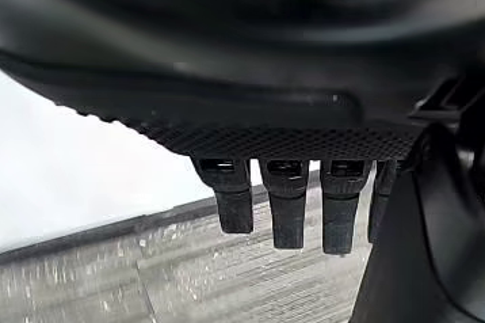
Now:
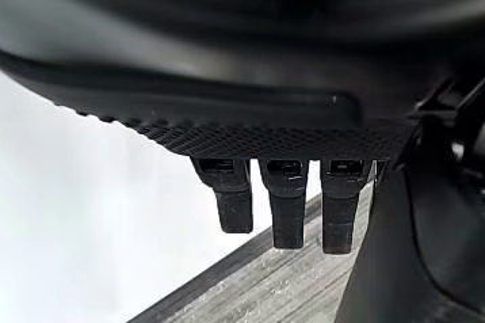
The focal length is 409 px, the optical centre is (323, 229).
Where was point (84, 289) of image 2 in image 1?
hidden
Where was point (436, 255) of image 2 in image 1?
on the gripper
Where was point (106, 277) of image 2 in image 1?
hidden
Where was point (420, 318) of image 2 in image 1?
on the gripper
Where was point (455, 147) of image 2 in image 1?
on the gripper
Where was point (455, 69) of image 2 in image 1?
on the gripper
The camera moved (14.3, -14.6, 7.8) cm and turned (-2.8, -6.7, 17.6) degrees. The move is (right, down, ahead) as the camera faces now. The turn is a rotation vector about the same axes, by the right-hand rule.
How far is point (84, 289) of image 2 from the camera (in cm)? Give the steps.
Match in image 1: hidden, so can't triangulate
Estimated depth ≈ 43.7 cm
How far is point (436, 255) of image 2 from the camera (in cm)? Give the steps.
Match in image 1: it moves with the camera, so can't triangulate
Estimated depth ≈ 5.9 cm
